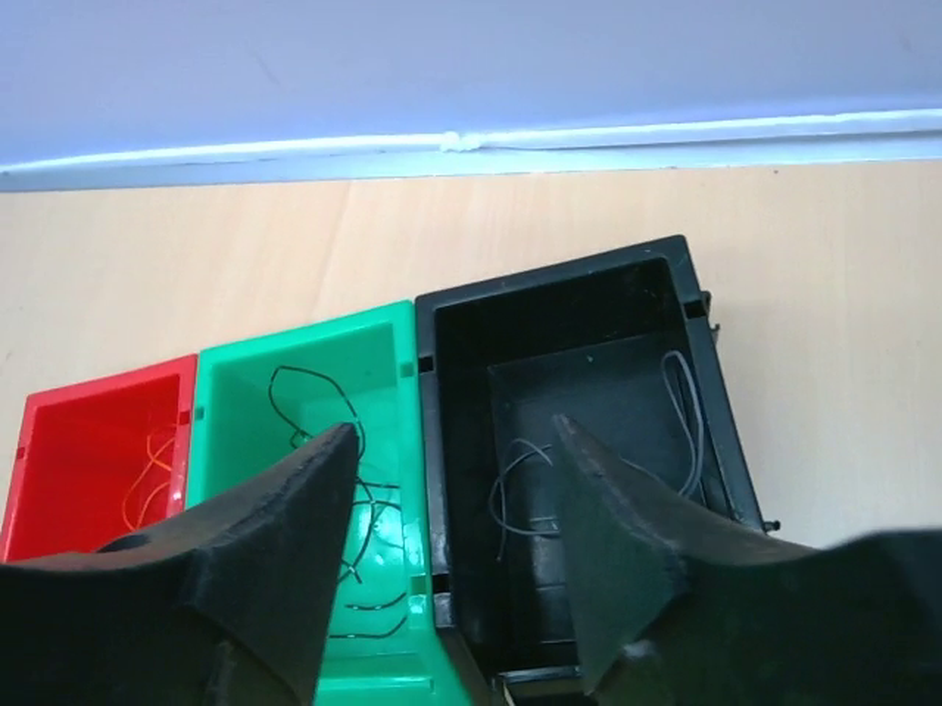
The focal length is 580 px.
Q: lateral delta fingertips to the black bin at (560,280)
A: 41 millimeters right
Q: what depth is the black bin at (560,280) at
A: 241 millimeters
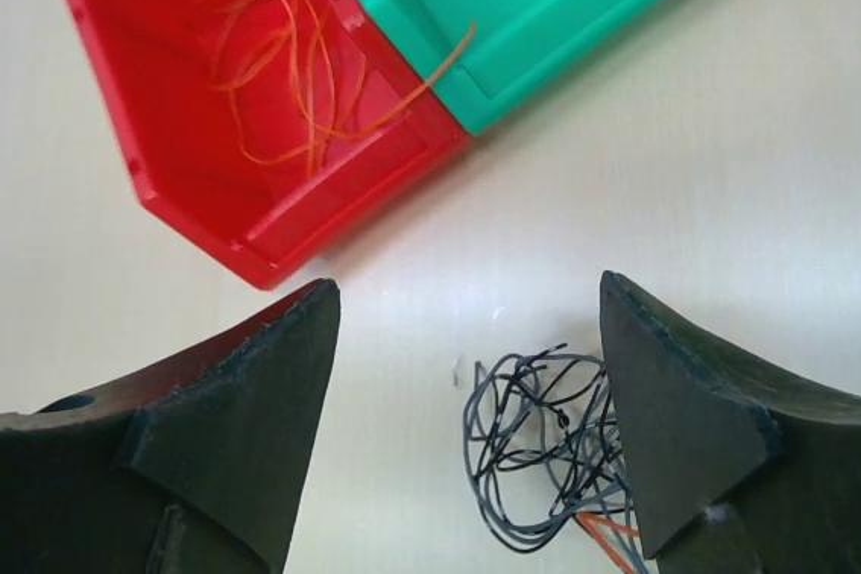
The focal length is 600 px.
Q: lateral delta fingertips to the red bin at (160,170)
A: 131 millimeters left
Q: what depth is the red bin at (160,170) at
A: 248 millimeters
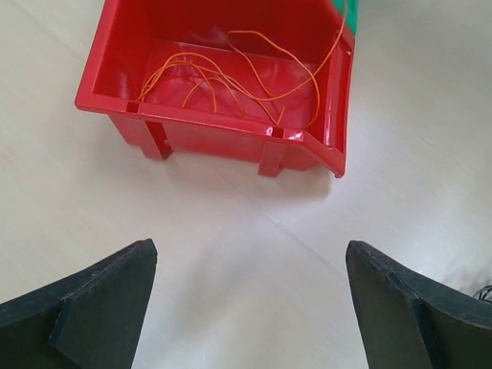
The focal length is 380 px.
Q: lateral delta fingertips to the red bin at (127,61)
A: 91 millimeters left
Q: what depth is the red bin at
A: 264 millimeters
